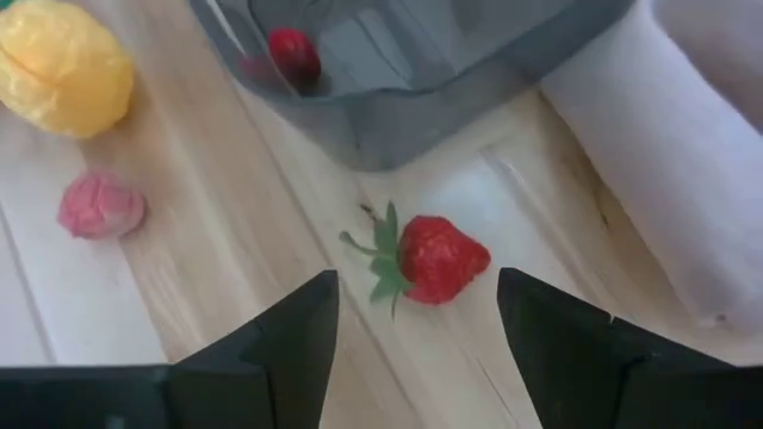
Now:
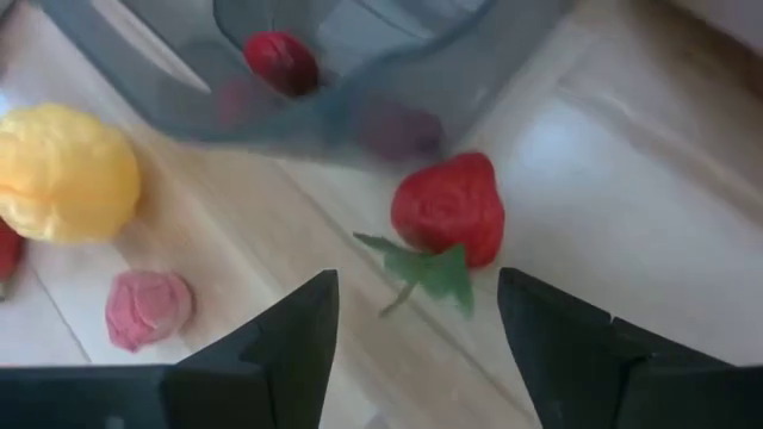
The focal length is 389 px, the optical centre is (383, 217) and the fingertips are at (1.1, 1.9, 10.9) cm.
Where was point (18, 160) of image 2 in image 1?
[38, 43]
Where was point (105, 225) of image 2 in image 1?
[88, 126]
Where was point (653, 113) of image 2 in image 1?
[536, 189]
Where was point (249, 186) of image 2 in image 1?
[229, 137]
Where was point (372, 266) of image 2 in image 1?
[315, 238]
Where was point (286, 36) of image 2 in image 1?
[306, 39]
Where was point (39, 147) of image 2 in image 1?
[62, 41]
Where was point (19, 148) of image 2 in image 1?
[43, 34]
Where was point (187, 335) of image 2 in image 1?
[127, 244]
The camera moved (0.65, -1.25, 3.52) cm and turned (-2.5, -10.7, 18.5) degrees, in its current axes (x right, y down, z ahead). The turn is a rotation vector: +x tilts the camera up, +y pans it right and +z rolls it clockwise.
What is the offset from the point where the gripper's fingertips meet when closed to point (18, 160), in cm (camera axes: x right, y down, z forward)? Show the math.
Same point in image 1: (38, 43)
Lens distortion: small
Corrected for the turn = (38, 43) rotated by (2.5, 10.7, -18.5) degrees = (113, 142)
Disparity in x = 113 - 18 = 95 px
Pixels from centre = 113 - 383 = -270 px
Depth = (focal length · move right - pixels from centre · move ahead) / disparity = (389 · 0.65 - (-270) · 3.52) / 95 = (252.85 - (-950.4)) / 95 = 1203.25 / 95 = 12.7 cm
Right of the camera ≈ -12.1 cm
Down from the camera ≈ -1.9 cm
From the fingertips = (right, down, depth) - fingertips = (-12.1, -1.9, 12.7) - (1.1, 1.9, 10.9) = (-13.2, -3.8, 1.8) cm
Between the fingers? no
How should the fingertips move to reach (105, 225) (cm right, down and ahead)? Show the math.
Same point in image 1: (88, 126)
Lens distortion: small
Corrected for the turn = (88, 126) rotated by (2.5, 10.7, -18.5) degrees = (173, 197)
Disparity in x = 173 - 105 = 68 px
Pixels from centre = 173 - 383 = -210 px
Depth = (focal length · move right - pixels from centre · move ahead) / disparity = (389 · 0.65 - (-210) · 3.52) / 68 = (252.85 - (-739.2)) / 68 = 992.05 / 68 = 14.6 cm
Right of the camera ≈ -10.6 cm
Down from the camera ≈ 0.3 cm
From the fingertips = (right, down, depth) - fingertips = (-10.6, 0.3, 14.6) - (1.1, 1.9, 10.9) = (-11.7, -1.6, 3.7) cm
Between the fingers? no
